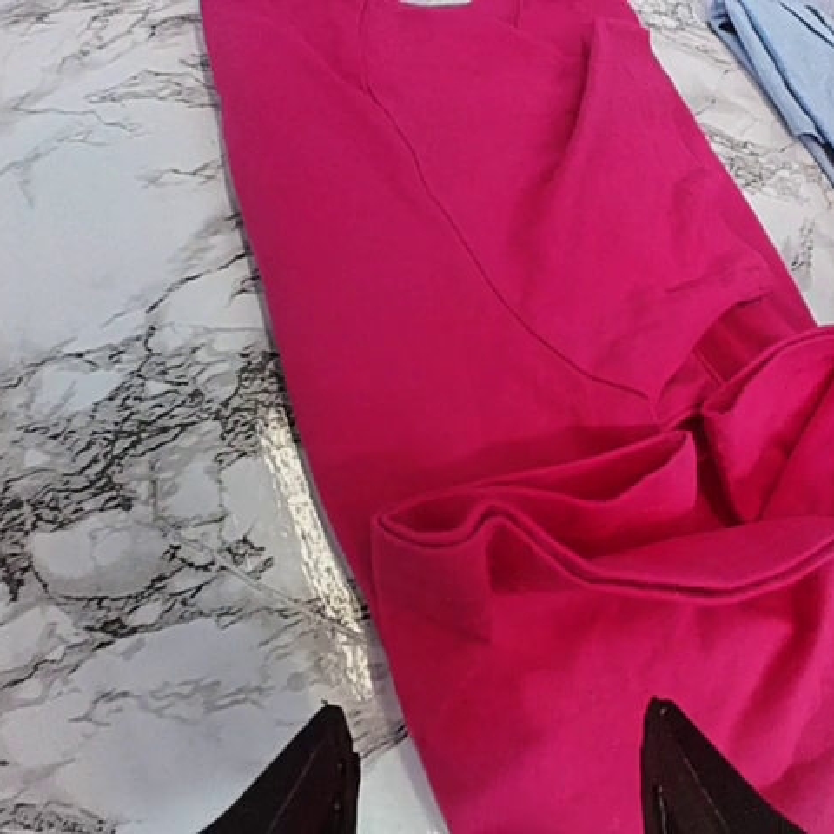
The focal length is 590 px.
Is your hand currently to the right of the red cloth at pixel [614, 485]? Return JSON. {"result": false}
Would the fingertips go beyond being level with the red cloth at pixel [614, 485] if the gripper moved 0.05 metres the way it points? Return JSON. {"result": false}
